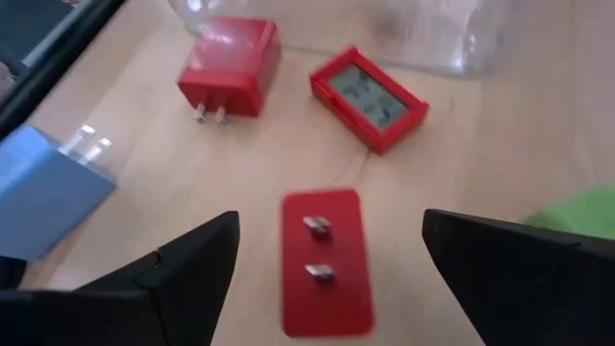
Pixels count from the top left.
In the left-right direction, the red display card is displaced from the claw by 25 mm right.
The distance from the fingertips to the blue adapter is 140 mm.
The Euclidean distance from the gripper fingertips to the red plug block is 16 mm.
